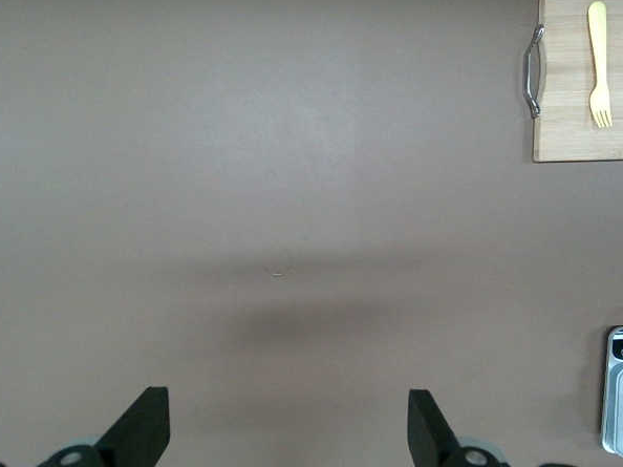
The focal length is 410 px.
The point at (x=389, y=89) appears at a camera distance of 21.7 inches.
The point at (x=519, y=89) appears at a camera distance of 21.8 inches.
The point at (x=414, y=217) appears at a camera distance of 22.6 inches.
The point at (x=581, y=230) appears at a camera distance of 22.9 inches.
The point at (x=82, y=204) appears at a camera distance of 22.1 inches.
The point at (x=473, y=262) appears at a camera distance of 23.0 inches.
